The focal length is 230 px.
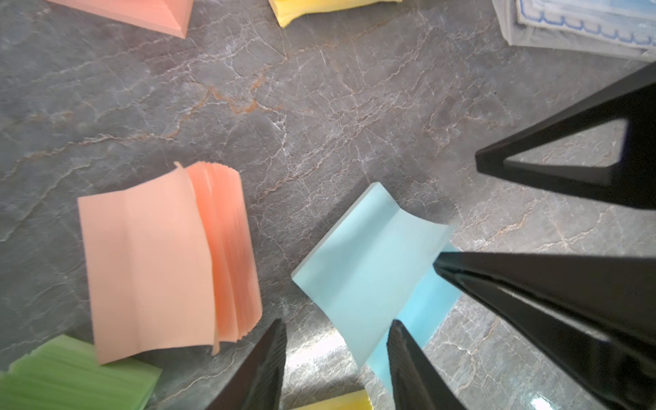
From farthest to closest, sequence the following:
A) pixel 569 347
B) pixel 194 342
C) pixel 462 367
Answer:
pixel 462 367
pixel 194 342
pixel 569 347

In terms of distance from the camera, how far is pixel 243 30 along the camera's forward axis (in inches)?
5.81

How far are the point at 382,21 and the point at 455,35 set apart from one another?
0.205 ft

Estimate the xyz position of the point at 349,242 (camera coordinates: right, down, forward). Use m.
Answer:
(0.010, 0.023, 0.143)

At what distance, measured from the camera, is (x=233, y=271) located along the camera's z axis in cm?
10.3

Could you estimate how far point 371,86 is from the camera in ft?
0.54

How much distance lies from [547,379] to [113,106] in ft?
1.11

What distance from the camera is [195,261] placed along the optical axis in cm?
9.7

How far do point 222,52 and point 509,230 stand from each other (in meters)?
0.24

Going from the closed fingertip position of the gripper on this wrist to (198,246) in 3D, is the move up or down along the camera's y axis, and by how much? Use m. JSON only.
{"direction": "up", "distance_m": 0.034}

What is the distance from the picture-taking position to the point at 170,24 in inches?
5.16

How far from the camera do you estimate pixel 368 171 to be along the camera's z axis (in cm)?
15.7

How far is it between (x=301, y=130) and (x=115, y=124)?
104 millimetres

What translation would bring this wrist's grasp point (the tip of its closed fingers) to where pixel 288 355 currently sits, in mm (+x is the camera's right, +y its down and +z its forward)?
(-27, 35, 41)

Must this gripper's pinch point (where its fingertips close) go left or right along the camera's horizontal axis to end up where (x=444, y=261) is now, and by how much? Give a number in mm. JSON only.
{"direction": "right", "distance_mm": 55}

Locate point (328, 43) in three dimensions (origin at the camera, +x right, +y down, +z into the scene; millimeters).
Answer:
(-3, -104, 159)

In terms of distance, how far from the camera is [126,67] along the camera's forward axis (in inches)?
5.17

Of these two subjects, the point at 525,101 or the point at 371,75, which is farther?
the point at 525,101

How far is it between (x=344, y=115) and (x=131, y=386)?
17.8cm

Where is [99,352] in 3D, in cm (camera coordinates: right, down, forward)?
(-11.0, 6.6, 10.8)

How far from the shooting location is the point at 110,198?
11.4cm

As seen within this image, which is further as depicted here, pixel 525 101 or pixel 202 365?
pixel 525 101

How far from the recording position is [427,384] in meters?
0.06

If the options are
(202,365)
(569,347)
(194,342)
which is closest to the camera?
(569,347)

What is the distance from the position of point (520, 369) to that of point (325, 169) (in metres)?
0.20

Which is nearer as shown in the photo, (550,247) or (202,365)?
(202,365)

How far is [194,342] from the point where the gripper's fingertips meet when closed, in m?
0.06
